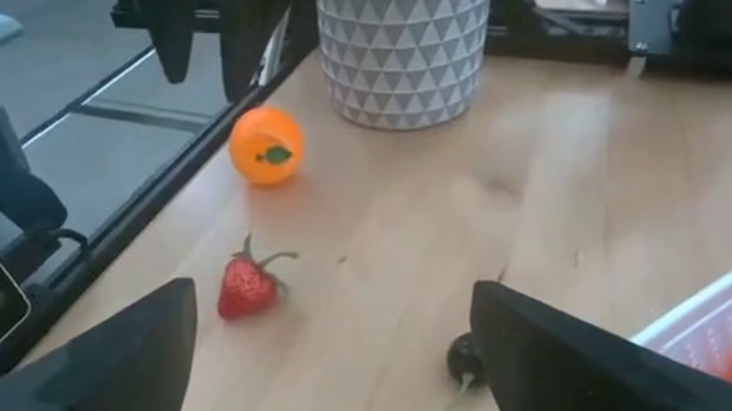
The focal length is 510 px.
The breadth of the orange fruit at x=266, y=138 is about 2.1 in.
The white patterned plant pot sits 13.7 in from the camera.
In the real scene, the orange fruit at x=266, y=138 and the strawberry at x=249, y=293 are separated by 4.8 in, point to point.
